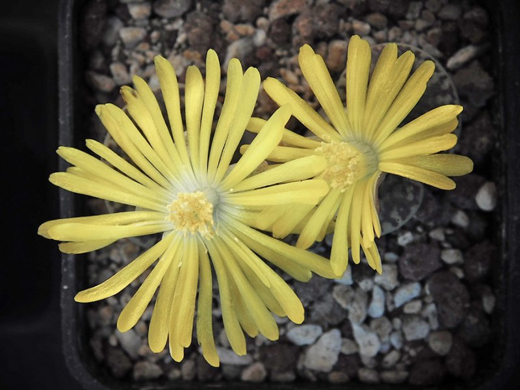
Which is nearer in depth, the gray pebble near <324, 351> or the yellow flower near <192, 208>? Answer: yellow flower
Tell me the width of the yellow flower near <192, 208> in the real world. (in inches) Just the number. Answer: 1.5
